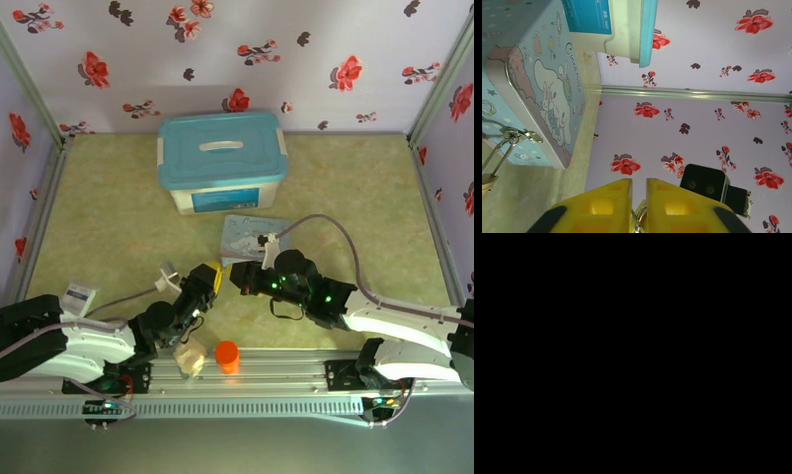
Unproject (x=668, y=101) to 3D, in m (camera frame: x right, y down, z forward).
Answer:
(0.154, -0.069, 0.928)

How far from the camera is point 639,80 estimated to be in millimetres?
892

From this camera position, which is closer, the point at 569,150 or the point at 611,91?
the point at 569,150

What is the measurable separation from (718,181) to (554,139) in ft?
0.573

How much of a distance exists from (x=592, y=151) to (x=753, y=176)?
66.6cm

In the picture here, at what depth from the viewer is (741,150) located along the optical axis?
32.32 inches

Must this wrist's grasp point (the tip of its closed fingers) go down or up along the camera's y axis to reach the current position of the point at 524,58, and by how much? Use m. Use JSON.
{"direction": "up", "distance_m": 0.075}

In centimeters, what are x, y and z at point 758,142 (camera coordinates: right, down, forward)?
(54.1, 11.8, 84.1)

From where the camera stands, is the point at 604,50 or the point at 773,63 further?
the point at 773,63

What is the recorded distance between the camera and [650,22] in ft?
0.851

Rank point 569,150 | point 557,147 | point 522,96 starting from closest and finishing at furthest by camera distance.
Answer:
point 522,96
point 557,147
point 569,150

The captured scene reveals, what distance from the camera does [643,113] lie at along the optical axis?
89.4cm

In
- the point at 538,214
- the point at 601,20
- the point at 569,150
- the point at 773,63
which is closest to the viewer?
the point at 569,150

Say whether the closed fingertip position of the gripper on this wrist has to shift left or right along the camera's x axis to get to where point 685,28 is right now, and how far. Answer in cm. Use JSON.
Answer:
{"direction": "right", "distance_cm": 16.6}

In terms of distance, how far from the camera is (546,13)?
176 millimetres

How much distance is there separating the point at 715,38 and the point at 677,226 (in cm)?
75.8

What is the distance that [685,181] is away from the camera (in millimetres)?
188

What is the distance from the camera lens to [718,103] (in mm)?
932

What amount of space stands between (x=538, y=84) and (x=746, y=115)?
95.9 cm

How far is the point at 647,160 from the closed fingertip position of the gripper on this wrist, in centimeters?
70.7

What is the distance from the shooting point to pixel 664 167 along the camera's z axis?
2.538 ft

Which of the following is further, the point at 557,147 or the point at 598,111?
the point at 598,111

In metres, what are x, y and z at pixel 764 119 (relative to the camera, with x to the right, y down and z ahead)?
(0.607, 0.018, 0.898)

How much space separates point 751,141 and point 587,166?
710 millimetres

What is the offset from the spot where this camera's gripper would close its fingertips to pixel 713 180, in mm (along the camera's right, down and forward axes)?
(72, 31, 85)

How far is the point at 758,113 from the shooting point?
91.3cm

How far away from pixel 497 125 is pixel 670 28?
24.64 inches
